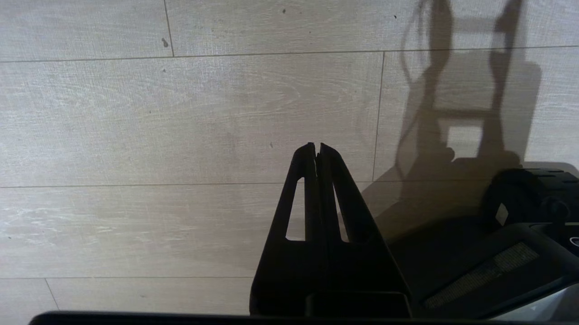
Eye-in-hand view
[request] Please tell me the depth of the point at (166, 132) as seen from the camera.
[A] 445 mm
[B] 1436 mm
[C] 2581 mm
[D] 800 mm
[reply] A
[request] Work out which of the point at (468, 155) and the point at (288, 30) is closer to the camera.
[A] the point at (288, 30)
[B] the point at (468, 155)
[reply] A
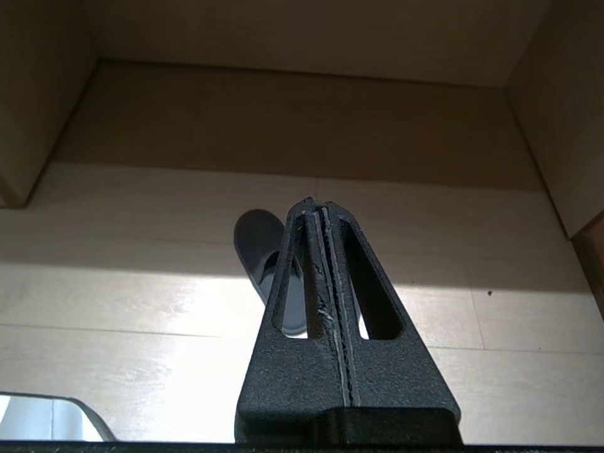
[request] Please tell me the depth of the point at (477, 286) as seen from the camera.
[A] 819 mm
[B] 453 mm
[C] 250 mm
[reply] A
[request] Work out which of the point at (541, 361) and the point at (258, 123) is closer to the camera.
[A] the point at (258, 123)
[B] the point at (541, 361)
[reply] B
